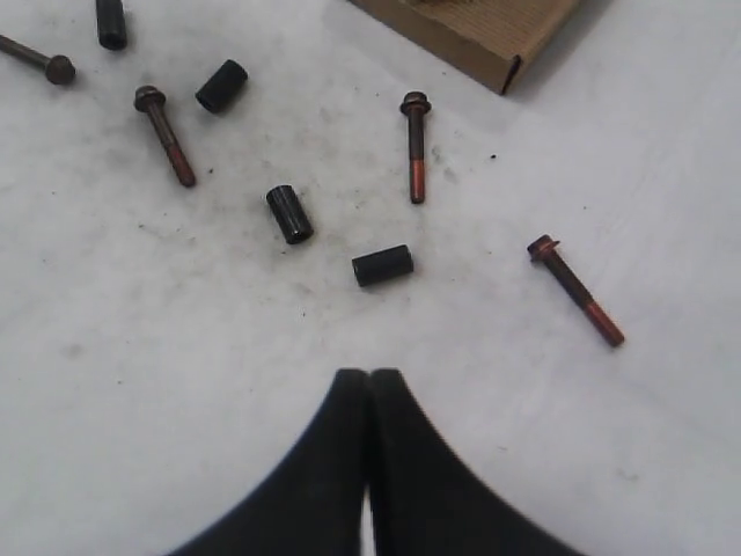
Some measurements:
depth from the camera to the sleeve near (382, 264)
The depth is 33.5 cm.
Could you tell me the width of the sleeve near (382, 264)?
Roughly 1.7 cm.
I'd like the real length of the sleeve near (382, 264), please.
Approximately 3.5 cm.
